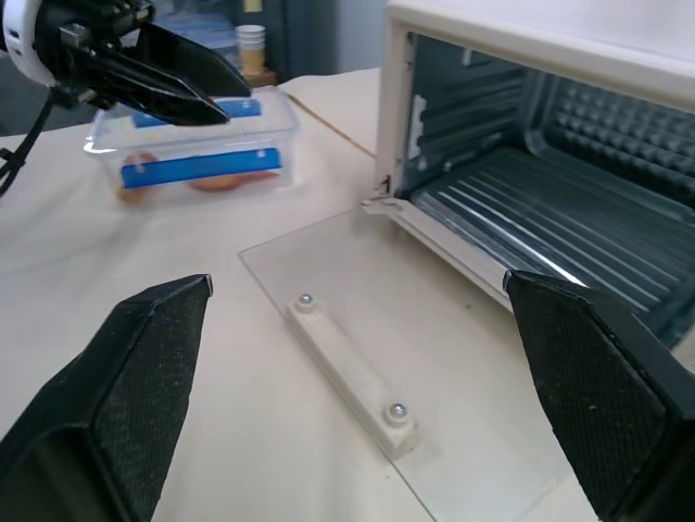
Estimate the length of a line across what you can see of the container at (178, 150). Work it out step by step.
True size ≈ 17.0 cm
Edge pixels: (99, 160), (292, 136)
Size in the image = √((292 - 99)² + (160 - 136)²) = 194 px
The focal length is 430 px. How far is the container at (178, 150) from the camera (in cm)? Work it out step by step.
Depth = focal length × true size / size in the image = 430 × 17.0 / 194 = 37.7 cm
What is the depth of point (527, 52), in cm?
23.1
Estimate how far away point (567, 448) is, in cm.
7.6
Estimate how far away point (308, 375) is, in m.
0.283
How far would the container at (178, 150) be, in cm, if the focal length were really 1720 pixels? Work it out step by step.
Depth = focal length × true size / size in the image = 1720 × 17.0 / 194 = 150.7 cm
